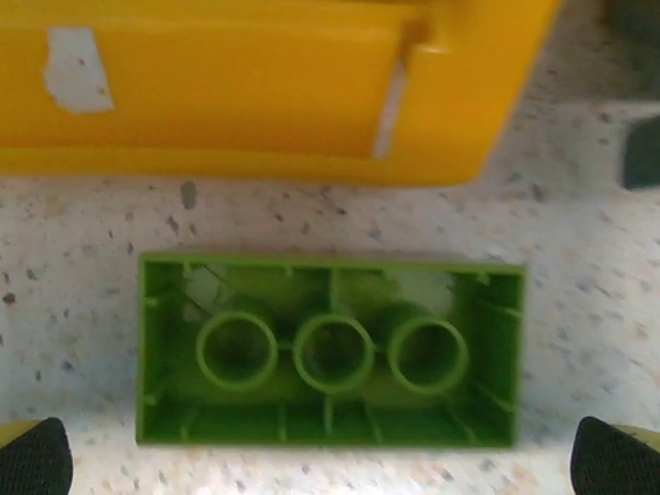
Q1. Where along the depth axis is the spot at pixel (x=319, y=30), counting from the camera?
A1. approx. 6.1 centimetres

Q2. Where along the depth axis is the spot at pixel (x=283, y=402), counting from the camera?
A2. approx. 10.4 centimetres

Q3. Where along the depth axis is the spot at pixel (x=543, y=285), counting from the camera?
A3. approx. 11.4 centimetres

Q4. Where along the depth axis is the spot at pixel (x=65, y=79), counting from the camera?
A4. approx. 6.5 centimetres

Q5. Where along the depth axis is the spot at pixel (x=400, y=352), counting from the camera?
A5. approx. 10.8 centimetres

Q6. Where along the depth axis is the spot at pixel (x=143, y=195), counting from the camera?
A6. approx. 10.5 centimetres

